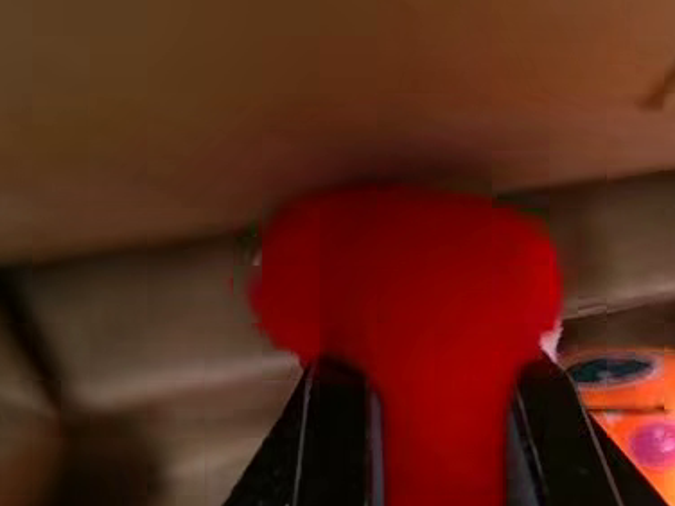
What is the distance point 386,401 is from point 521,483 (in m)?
0.02

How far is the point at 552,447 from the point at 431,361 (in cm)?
1.5

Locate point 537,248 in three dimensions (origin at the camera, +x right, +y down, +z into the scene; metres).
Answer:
(0.025, 0.000, 0.086)

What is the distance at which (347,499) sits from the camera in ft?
0.21

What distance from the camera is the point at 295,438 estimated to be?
0.07 m

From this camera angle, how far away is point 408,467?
73 mm

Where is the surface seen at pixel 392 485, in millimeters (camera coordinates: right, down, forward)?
(6, 25, 73)

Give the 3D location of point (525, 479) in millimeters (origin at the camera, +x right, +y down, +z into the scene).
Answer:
(18, 22, 67)

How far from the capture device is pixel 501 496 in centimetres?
7.3

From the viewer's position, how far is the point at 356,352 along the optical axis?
0.259ft

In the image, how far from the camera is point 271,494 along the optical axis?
6.5 cm

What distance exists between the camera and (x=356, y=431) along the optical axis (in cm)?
7.0

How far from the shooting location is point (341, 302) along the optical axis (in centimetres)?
8.3

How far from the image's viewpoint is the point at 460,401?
0.07 meters
